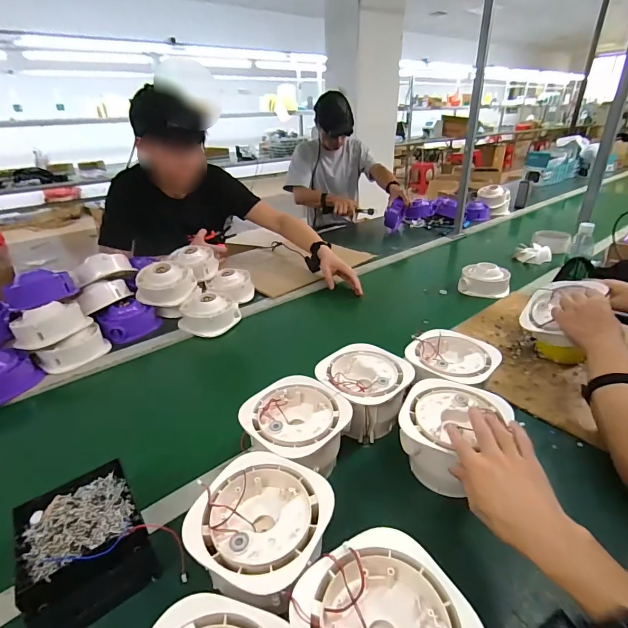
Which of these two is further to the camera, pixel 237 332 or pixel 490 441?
pixel 237 332

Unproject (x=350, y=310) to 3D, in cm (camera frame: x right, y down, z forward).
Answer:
(11.5, -1.2, 115.4)

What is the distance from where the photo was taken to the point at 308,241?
1.216m

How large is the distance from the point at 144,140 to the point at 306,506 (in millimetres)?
1062

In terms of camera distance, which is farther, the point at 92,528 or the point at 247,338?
the point at 247,338

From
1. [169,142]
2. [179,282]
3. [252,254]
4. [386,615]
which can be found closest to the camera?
[386,615]

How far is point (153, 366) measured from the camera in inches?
37.75

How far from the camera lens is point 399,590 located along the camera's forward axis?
34.2cm

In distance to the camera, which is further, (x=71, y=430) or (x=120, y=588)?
(x=71, y=430)

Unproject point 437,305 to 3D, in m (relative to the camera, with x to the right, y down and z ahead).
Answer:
(0.365, -0.024, 1.087)

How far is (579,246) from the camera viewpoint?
3.430 feet

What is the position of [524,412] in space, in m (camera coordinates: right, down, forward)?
(0.359, 0.167, 0.629)

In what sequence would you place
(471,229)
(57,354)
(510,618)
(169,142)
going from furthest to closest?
(471,229), (169,142), (57,354), (510,618)

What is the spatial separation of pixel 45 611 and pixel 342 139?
188.8cm

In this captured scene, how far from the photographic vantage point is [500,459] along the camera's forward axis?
0.385 metres

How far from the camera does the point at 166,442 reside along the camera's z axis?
0.985 m

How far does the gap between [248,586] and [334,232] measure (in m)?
1.957

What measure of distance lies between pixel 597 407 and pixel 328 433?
1.312 feet

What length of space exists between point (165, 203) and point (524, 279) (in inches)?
50.17

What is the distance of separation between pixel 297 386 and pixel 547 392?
18.42 inches

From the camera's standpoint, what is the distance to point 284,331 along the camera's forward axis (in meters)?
1.135

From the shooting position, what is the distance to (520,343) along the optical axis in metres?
0.829

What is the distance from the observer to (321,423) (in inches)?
19.97
